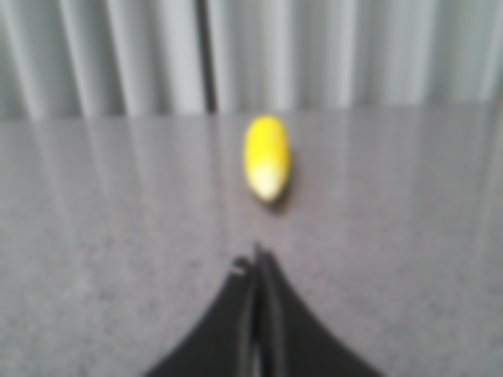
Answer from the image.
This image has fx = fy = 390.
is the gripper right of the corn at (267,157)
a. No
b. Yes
a
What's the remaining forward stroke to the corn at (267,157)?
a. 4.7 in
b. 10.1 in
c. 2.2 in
b
